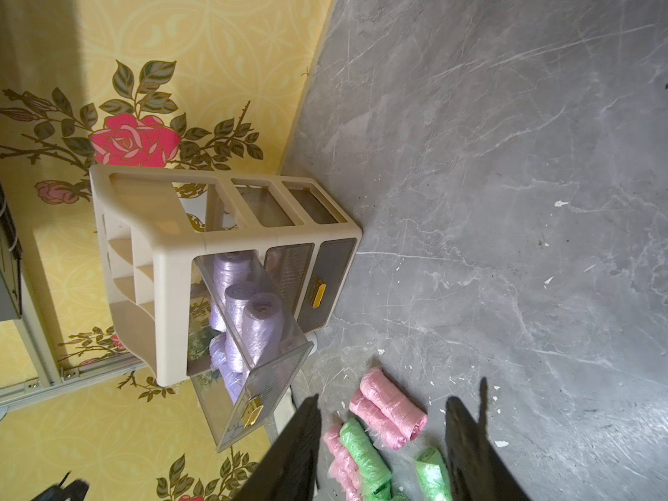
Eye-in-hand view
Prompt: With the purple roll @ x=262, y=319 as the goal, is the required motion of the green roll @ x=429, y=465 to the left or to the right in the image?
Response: Left.

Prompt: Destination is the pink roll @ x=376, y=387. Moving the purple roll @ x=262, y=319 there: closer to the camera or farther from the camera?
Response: Farther.

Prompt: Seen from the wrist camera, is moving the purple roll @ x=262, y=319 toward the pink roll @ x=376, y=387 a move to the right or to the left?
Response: Right.

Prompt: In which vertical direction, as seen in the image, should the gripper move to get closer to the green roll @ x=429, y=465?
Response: Down.

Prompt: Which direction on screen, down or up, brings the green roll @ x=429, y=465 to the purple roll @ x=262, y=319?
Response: Up.

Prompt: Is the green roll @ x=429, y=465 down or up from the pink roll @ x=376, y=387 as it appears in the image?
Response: Down.

